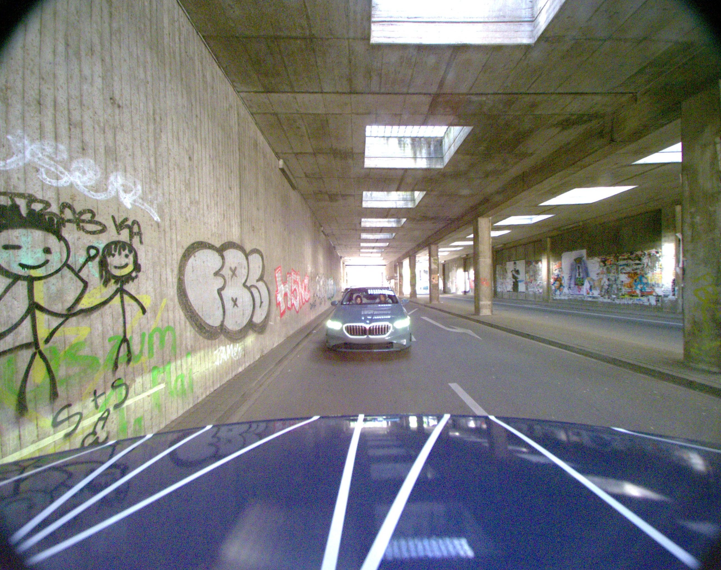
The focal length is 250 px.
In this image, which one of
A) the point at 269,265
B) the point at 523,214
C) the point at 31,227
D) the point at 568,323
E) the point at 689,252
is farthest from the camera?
the point at 523,214

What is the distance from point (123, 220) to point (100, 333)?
40.2 inches

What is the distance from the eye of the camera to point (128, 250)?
2.34 meters

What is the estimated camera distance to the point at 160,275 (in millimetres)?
2739

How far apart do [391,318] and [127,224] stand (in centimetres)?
454

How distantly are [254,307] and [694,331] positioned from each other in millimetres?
7234

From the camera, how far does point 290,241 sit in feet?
26.1

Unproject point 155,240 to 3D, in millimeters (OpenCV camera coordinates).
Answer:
(-2183, -505, 2681)

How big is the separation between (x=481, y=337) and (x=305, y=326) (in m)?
6.17

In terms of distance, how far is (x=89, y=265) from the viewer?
6.63 ft

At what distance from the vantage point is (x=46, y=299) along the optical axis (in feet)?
5.63

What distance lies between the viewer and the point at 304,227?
10063 mm

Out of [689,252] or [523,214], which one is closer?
[689,252]

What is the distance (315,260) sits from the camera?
1249 cm

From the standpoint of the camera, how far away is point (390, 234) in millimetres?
16374

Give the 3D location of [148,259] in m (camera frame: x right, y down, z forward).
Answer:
(-2.18, -0.29, 2.59)

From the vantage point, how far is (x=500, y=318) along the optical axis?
10505mm

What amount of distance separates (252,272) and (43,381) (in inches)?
138

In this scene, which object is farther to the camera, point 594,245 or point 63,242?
point 594,245

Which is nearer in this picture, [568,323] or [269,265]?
[269,265]

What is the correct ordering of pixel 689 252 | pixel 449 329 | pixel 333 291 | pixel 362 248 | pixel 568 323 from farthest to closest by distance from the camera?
1. pixel 362 248
2. pixel 333 291
3. pixel 568 323
4. pixel 449 329
5. pixel 689 252

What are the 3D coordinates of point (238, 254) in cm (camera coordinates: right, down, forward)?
(-216, -59, 443)

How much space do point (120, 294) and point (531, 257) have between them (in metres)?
23.4
